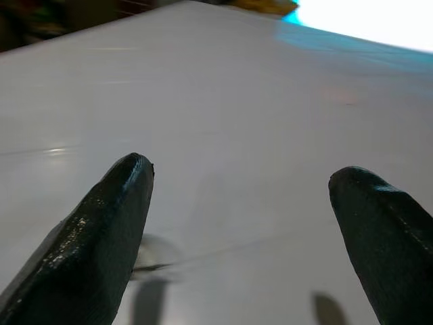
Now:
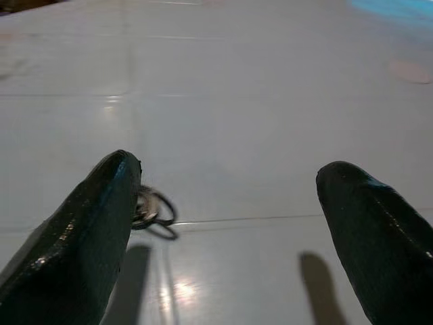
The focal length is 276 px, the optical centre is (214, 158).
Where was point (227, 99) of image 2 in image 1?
[268, 163]
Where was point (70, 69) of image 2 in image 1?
[113, 141]
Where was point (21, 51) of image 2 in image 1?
[54, 125]
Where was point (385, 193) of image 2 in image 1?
on the gripper
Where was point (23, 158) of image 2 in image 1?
hidden
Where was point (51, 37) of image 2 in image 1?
[75, 107]
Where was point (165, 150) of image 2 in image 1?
[242, 219]
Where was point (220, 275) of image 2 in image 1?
out of view
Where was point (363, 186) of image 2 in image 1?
on the gripper
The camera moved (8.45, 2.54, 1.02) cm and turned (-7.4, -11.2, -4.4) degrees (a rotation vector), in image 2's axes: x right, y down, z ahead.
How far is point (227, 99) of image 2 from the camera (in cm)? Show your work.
Same point in image 1: (268, 163)
Lens distortion: small
Corrected for the turn = (268, 163) rotated by (7.4, 11.2, 4.4) degrees = (328, 133)
Disparity in x = 328 - 227 = 101 px
Pixels from centre = 328 - 214 = 114 px
Depth = (focal length · move right - pixels from centre · move ahead) / disparity = (276 · 8.45 - 114 · 1.02) / 101 = (2332.2 - 116.28) / 101 = 2215.92 / 101 = 21.9 cm
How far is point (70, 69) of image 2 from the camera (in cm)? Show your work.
Same point in image 1: (113, 141)
Lens distortion: small
Corrected for the turn = (113, 141) rotated by (7.4, 11.2, 4.4) degrees = (172, 101)
Disparity in x = 172 - 70 = 102 px
Pixels from centre = 172 - 214 = -42 px
Depth = (focal length · move right - pixels from centre · move ahead) / disparity = (276 · 8.45 - (-42) · 1.02) / 102 = (2332.2 - (-42.84)) / 102 = 2375.04 / 102 = 23.3 cm
